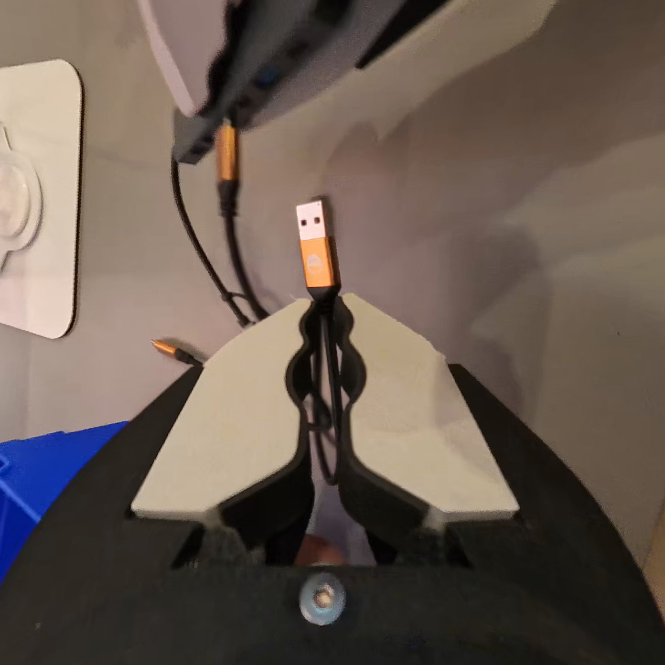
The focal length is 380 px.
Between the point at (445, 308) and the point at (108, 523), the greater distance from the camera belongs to the point at (445, 308).
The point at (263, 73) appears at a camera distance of 10.6 centimetres.
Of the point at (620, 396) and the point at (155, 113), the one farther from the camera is the point at (155, 113).
